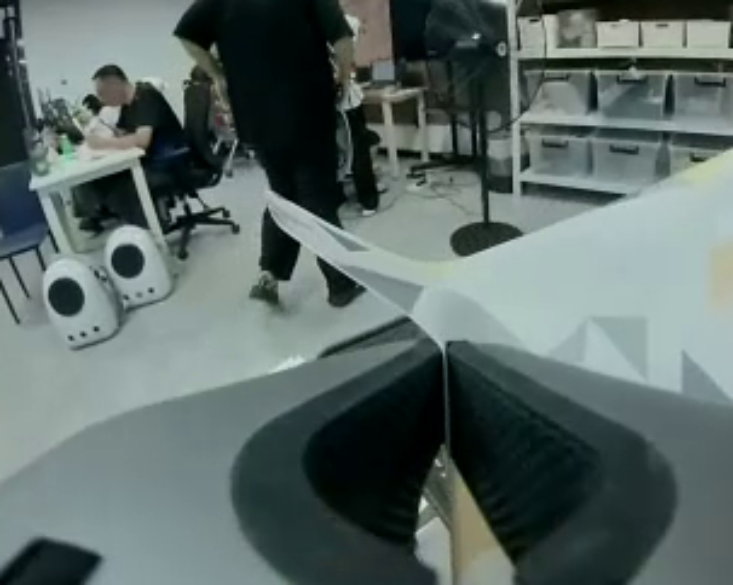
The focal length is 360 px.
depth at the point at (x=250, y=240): 2.46 m
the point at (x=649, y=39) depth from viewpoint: 1.22 m
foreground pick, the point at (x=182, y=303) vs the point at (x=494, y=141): the point at (x=182, y=303)
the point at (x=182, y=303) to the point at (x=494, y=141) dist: 2.18 m
